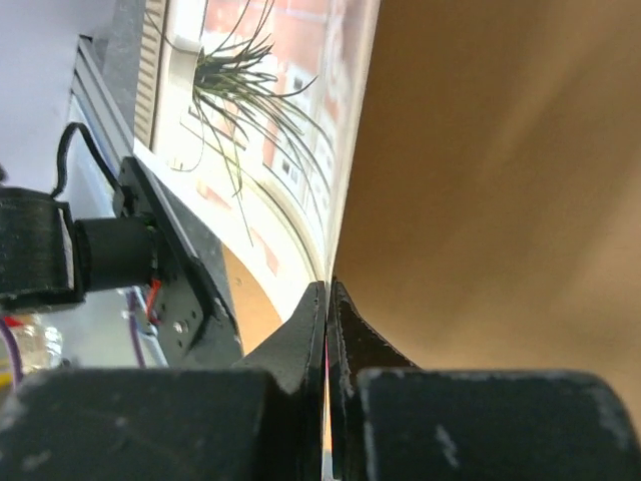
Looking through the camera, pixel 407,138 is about 190 millimetres away.
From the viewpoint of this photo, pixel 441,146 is 178 millimetres away.
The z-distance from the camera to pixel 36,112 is 558 millimetres.
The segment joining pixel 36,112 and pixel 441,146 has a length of 574 millimetres.
